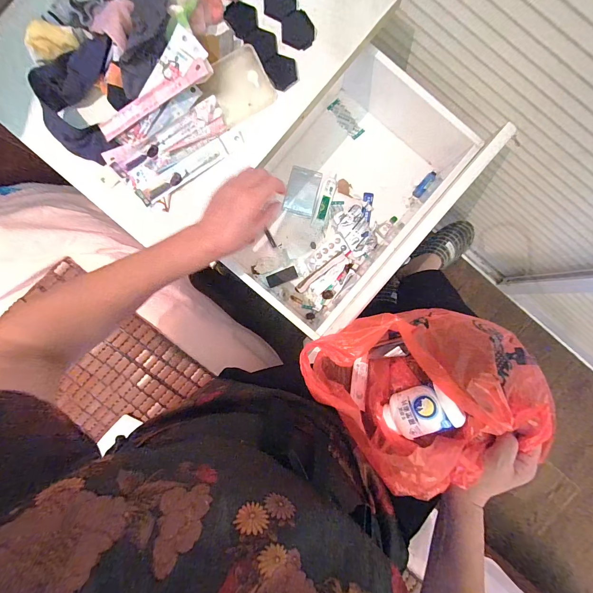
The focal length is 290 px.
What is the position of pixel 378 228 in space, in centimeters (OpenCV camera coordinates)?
(17.4, -14.4, 61.8)

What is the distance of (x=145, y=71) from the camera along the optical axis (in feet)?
1.296

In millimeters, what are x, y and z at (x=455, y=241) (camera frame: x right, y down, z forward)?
(453, -156, 825)

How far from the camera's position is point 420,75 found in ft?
1.974

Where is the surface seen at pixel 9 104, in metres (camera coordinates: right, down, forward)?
(-0.451, -0.302, 0.457)

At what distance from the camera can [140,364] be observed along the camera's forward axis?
0.527 meters

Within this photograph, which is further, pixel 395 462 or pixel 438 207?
pixel 438 207

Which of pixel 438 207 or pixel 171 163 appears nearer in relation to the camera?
pixel 171 163

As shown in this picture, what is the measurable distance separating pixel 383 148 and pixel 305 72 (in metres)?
0.252

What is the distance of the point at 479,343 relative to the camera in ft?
1.138

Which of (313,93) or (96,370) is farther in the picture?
(96,370)

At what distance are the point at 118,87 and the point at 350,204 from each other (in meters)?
0.430

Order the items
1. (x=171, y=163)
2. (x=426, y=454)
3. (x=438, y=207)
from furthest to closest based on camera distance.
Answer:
(x=438, y=207)
(x=171, y=163)
(x=426, y=454)

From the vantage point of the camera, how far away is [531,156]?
1.896ft

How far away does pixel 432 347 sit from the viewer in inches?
14.57

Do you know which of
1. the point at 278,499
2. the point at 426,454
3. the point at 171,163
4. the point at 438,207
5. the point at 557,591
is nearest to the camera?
the point at 278,499

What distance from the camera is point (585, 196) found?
0.576 m

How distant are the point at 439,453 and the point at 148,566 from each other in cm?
30.2

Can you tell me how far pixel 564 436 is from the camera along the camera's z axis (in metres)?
1.038

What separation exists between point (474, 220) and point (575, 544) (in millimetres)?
1193

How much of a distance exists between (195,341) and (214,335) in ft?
0.124

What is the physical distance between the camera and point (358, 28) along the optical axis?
17.37 inches

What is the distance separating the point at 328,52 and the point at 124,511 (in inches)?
23.01
